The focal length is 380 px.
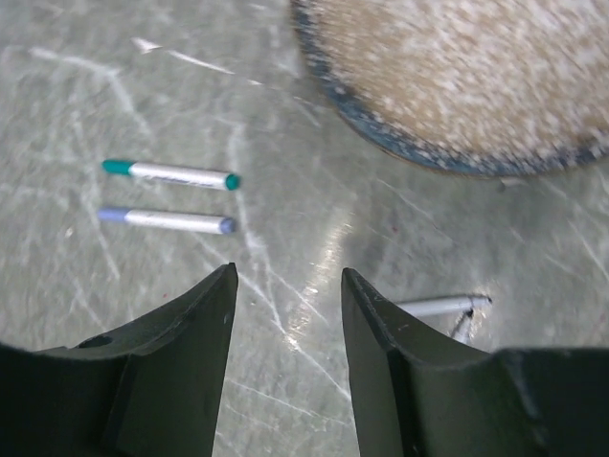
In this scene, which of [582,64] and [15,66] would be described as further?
[15,66]

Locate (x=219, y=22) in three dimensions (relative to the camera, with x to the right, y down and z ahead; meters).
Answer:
(-0.066, -0.161, 0.292)

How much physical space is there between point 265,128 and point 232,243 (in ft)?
0.301

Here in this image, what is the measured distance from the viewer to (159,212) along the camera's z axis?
1.004 feet

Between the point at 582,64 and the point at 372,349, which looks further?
the point at 582,64

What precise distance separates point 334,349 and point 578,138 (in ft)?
0.674

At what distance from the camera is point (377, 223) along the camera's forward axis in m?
0.264

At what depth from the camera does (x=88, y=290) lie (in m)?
0.331

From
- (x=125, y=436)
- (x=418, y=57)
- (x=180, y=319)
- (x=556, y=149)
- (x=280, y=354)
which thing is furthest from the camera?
(x=280, y=354)

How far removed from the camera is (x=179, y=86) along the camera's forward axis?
0.303m

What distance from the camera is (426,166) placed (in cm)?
23.2

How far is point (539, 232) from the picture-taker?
23.8 cm

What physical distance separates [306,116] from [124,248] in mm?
191

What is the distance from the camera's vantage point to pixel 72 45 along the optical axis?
0.330 metres

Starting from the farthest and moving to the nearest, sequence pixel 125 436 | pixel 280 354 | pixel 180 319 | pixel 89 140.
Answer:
pixel 89 140
pixel 280 354
pixel 180 319
pixel 125 436

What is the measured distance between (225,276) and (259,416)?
20.5cm

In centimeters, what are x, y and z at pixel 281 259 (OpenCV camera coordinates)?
(-1.7, 2.3, 28.3)

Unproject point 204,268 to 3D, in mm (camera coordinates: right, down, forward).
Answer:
(-80, 32, 300)

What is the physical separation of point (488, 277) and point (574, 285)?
5.0 centimetres

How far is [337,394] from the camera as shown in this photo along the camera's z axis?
27.4 centimetres

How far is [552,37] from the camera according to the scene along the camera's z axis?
0.225m

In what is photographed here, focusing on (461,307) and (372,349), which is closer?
(372,349)

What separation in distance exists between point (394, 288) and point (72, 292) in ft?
0.932
